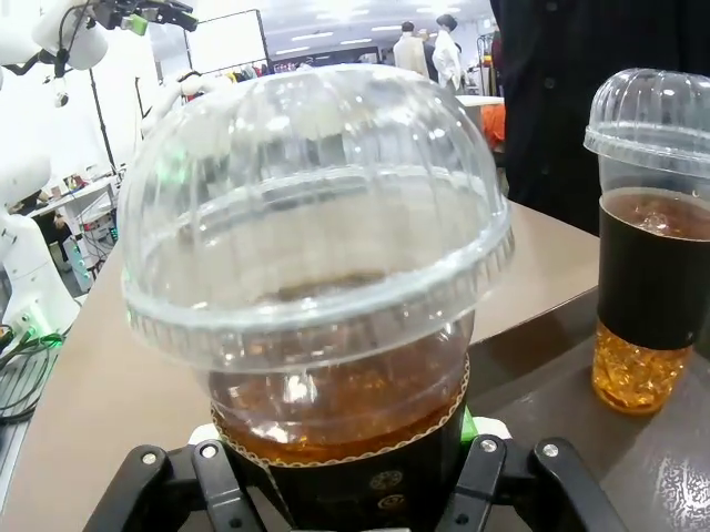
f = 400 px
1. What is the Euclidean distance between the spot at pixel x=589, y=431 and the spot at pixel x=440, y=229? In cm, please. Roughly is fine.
Around 18cm.
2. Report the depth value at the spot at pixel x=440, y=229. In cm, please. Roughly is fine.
I'd estimate 8cm.
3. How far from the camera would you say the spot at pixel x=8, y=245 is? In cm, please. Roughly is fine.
It's 55cm away.
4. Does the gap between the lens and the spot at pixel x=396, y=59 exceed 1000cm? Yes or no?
No
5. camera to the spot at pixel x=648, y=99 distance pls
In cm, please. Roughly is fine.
12cm from the camera.
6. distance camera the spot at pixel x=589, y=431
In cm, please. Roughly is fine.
Depth: 18cm.
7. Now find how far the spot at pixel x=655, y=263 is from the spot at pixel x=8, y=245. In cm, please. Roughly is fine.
Around 89cm, point to point.
